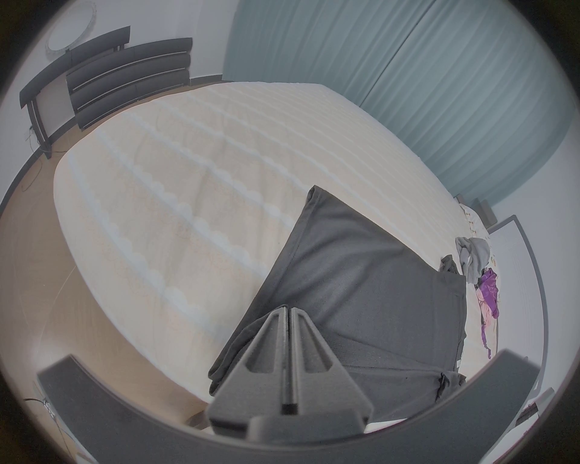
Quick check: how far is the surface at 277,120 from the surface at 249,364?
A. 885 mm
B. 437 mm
B
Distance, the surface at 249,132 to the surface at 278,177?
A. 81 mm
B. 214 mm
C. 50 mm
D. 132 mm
D
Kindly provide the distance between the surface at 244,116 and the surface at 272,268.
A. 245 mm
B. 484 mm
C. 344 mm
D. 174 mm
C
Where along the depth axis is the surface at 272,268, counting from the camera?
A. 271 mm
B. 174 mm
B
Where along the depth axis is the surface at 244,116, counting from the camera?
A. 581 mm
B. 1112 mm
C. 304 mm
C
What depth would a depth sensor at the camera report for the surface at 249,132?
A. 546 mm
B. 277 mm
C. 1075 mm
B
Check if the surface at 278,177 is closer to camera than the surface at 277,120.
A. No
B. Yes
B
